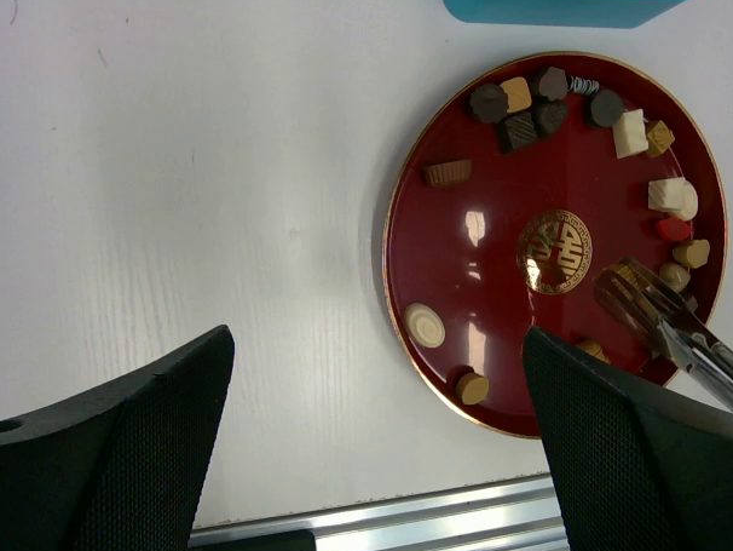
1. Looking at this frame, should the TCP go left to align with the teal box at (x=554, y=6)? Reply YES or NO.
NO
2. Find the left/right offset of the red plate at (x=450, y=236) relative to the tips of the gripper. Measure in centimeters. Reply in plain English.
The horizontal offset in the image from the tool tip to the red plate at (x=450, y=236) is 5.3 cm to the right.
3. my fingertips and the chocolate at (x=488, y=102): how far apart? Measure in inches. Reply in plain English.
The distance from the fingertips to the chocolate at (x=488, y=102) is 10.0 in.
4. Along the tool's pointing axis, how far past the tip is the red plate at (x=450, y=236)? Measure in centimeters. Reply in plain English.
The approach depth from the fingertips to the red plate at (x=450, y=236) is about 17.8 cm.
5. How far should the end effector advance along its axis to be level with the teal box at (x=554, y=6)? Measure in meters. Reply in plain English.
Projected onto the approach axis, the distance from the fingertips to the teal box at (x=554, y=6) comes to 0.281 m.
